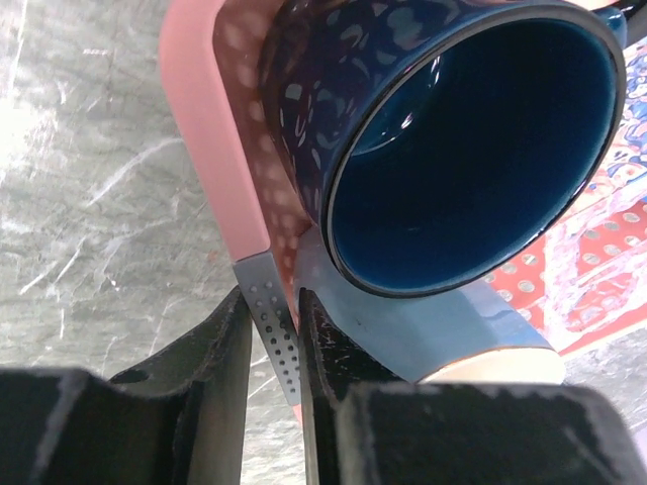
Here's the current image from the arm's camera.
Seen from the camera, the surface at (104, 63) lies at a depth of 148 millimeters.
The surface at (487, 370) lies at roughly 140 millimeters from the camera.
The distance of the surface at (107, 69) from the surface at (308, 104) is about 79 millimeters.
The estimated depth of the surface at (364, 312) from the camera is 157 millimeters.
